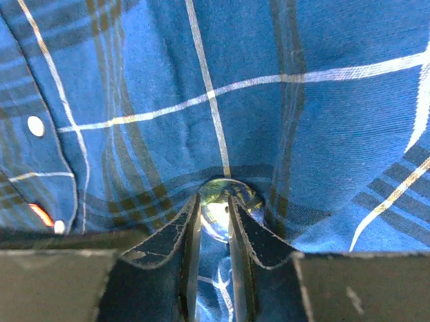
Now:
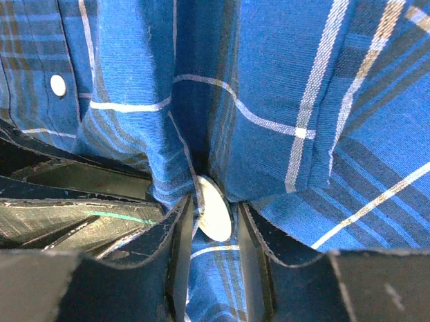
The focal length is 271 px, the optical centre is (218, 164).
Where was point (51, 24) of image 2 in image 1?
[18, 68]
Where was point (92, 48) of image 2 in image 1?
[60, 81]
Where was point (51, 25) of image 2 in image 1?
[18, 69]
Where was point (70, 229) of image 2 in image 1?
hidden
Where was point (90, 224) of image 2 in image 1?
hidden
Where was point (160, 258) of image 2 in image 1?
on the gripper
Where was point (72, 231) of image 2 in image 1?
hidden
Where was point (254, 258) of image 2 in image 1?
on the gripper
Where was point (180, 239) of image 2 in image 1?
on the gripper
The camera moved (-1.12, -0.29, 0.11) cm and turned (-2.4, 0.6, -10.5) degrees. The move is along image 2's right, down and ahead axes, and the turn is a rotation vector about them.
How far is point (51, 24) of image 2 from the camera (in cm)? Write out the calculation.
Match in image 1: (18, 68)
Lens distortion: small
Without the rotation = (18, 68) rotated by (2.4, -0.6, 10.5) degrees = (32, 18)
Parallax in x = 32 − 51 = -19 px
Pixels from centre = 32 − 218 = -186 px
Depth = (focal length × move right − pixels from centre × move ahead) / parallax = (271 × (-1.12) − (-186) × 0.11) / (-19) = (-303.52 − (-20.46)) / (-19) = -283.06 / (-19) = 14.9 cm
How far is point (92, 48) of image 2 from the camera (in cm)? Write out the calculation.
Match in image 1: (60, 81)
Lens distortion: small
Without the rotation = (60, 81) rotated by (2.4, -0.6, 10.5) degrees = (73, 39)
Parallax in x = 73 − 92 = -19 px
Pixels from centre = 73 − 218 = -145 px
Depth = (focal length × move right − pixels from centre × move ahead) / parallax = (271 × (-1.12) − (-145) × 0.11) / (-19) = (-303.52 − (-15.95)) / (-19) = -287.57 / (-19) = 15.1 cm
